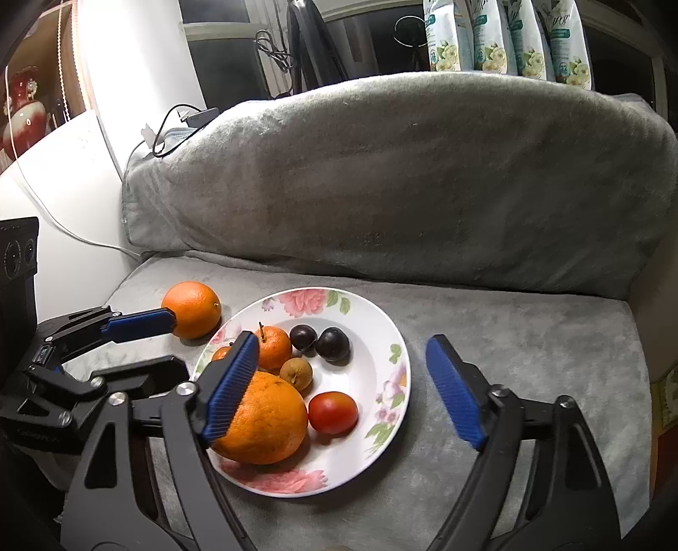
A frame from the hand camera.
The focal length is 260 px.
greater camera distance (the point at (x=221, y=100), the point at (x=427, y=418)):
The point at (x=221, y=100).
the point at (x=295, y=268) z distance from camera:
32.5 centimetres.
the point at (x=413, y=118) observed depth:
16.6 centimetres.
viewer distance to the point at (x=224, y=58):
63.4 centimetres.
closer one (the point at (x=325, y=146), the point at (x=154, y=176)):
The point at (x=325, y=146).
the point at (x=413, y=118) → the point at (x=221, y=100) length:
83.8 centimetres.
